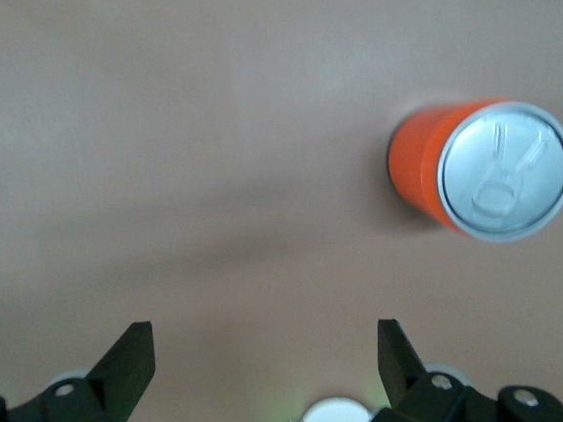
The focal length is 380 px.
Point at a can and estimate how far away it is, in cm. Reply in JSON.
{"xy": [484, 166], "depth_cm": 45.0}
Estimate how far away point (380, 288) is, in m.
0.691
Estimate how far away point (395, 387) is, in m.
0.128
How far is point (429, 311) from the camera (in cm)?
69.8
